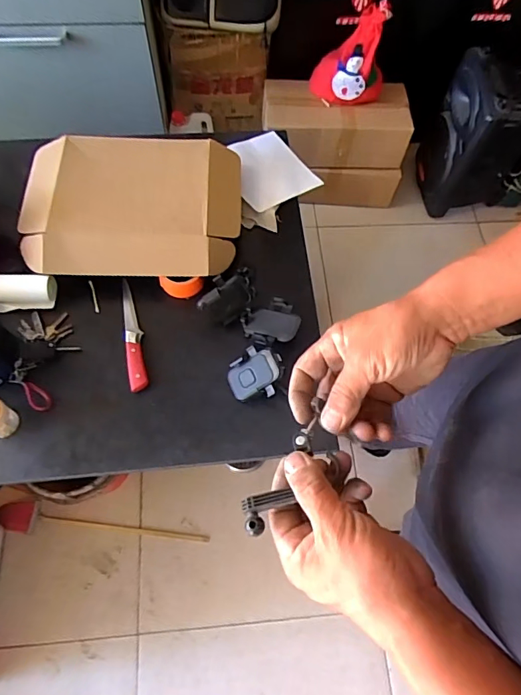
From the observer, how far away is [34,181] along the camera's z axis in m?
0.908

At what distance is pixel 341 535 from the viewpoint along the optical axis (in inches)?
12.52

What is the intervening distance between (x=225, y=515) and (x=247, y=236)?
724mm

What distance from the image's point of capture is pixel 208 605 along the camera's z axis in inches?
44.62

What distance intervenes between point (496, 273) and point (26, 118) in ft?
4.638

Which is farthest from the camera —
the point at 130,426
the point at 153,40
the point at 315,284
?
the point at 315,284

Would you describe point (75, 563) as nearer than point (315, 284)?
Yes

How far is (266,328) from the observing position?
0.877 meters

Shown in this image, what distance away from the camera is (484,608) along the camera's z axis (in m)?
0.329

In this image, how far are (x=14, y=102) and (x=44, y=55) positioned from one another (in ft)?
0.610

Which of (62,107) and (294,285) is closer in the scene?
(294,285)

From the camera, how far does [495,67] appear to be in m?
1.300

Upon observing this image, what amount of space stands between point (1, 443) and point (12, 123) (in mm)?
1001

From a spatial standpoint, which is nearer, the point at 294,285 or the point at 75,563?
the point at 294,285

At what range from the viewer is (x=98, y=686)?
41.89 inches

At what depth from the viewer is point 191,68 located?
1344mm

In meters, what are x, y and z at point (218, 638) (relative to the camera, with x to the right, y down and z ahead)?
(-0.102, 0.701, 1.104)

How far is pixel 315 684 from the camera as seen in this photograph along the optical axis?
3.552 ft

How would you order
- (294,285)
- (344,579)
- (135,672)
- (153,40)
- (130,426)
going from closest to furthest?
(344,579) → (130,426) → (294,285) → (135,672) → (153,40)

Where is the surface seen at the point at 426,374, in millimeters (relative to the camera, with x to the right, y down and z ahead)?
(143, 23, 396)

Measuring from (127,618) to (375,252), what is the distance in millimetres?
1314

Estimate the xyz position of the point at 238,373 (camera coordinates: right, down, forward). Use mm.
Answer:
(-40, 47, 841)

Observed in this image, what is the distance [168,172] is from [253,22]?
624mm
